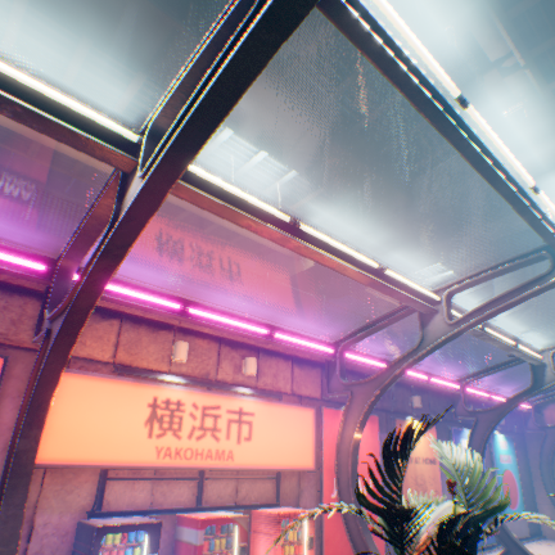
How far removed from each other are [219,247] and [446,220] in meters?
41.2

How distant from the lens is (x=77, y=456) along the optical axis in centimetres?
713

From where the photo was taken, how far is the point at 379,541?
37.2ft

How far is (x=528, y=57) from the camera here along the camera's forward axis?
13.4 metres

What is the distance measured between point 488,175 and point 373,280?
2.94m

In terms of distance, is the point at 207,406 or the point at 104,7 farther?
the point at 104,7

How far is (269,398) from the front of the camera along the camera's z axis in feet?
34.6

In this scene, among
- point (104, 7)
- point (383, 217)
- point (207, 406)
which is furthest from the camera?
point (383, 217)

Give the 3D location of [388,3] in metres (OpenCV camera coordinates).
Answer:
(3.41, -8.26, 12.95)

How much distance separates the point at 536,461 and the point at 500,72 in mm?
26110

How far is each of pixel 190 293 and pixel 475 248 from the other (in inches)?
605

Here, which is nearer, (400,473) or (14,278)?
(400,473)

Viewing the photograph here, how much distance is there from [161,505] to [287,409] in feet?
12.3

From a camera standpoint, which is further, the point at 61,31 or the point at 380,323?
the point at 61,31

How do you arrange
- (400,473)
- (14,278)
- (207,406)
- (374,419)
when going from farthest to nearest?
(374,419) → (207,406) → (14,278) → (400,473)

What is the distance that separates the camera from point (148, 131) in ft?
17.0

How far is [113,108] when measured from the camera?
1599 cm

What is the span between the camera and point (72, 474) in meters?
7.25

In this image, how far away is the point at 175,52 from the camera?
40.4 ft

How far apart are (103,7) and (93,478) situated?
11.3 metres

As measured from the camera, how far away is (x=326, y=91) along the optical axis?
15.1 metres

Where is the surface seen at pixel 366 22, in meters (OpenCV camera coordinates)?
(0.90, -2.51, 4.24)

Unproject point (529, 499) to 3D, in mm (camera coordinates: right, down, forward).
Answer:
(12445, 10933, 18967)
